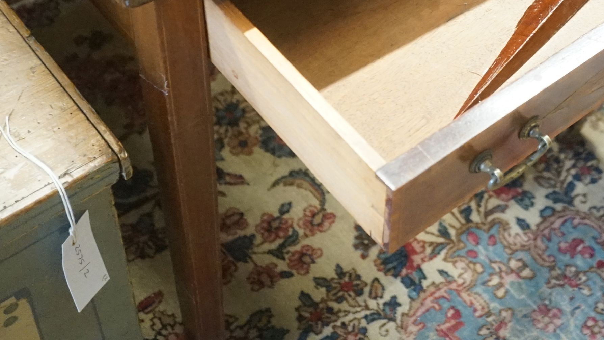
the auction paper tag located at x=82, y=264 longest visible dimension ... 7.2 centimeters
the auction paper tag located at x=82, y=264 / the white string tie located at x=45, y=170 distance ... 9.5 centimeters
sensor-to-white string tie located at x=45, y=170 distance ... 103.7 centimeters
